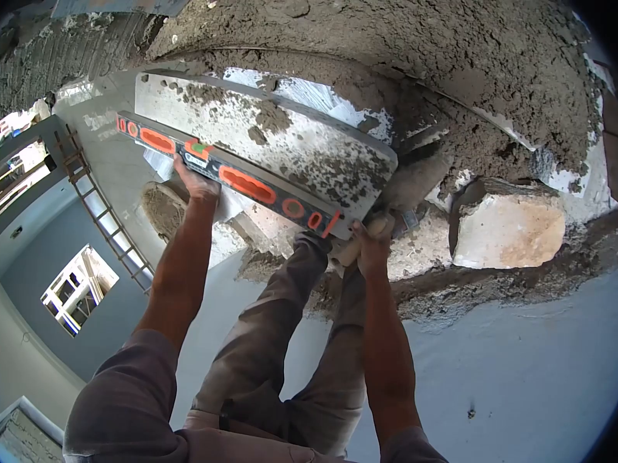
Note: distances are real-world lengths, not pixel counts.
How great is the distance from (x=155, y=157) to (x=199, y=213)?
0.545 meters

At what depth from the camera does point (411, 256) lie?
0.798 meters

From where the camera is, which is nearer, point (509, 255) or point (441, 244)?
point (509, 255)

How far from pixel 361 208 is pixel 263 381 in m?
0.394

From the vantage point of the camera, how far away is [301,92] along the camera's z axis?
39.9 cm

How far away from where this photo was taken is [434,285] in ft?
2.387

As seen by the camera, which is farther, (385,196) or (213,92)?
(385,196)

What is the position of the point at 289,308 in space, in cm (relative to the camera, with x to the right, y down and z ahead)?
(-4.9, 19.5, 57.4)

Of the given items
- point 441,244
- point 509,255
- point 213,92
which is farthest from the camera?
point 441,244

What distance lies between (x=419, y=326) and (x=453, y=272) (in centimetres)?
23.5

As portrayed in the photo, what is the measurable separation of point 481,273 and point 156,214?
3.590ft

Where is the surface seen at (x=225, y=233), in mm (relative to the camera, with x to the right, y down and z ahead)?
(-1027, 26, 2811)

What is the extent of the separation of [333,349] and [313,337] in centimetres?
40.7

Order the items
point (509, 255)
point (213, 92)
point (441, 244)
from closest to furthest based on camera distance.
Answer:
point (213, 92), point (509, 255), point (441, 244)

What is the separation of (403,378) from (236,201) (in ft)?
2.167

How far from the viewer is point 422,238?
0.748 meters

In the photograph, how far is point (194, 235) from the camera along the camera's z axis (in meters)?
0.362

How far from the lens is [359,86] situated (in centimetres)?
31.2

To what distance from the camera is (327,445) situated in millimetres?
310

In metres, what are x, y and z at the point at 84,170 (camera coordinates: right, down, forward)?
(-4.702, -1.389, 3.196)

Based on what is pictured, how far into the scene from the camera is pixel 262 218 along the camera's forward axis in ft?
2.552

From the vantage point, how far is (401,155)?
0.441 m
